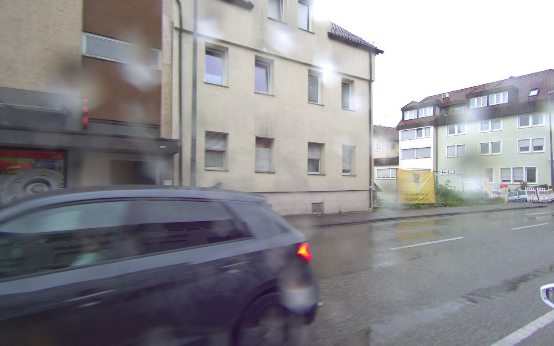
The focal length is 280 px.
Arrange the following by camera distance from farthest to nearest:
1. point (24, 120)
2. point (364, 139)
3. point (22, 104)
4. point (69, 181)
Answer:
point (364, 139), point (69, 181), point (22, 104), point (24, 120)

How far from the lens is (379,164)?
46444mm

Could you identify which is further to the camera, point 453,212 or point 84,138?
point 453,212

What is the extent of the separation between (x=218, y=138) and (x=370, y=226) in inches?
321

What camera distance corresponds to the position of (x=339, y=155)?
41.7 feet

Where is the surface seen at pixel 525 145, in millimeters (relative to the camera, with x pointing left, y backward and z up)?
(-27497, -31655, 3152)

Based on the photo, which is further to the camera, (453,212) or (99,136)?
(453,212)

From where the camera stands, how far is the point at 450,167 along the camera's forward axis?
124 ft

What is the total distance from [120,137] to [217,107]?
331 centimetres

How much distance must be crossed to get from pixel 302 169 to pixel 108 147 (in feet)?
22.6

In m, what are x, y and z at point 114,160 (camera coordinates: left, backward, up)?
(4.98, -8.57, 0.42)

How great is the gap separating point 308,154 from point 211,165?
4201 millimetres

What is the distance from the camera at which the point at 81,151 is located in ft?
26.6

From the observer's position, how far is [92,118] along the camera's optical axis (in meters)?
8.25

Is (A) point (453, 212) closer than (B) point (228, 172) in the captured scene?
No

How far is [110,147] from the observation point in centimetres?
760

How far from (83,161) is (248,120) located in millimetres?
5300

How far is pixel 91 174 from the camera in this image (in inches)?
325

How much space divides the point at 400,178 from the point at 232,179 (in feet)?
31.2

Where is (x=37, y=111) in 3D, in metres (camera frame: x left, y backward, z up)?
(5.75, -6.75, 1.46)

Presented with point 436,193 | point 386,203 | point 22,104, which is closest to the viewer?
point 22,104

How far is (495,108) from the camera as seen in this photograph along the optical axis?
33.6m

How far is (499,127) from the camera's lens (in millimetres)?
33624
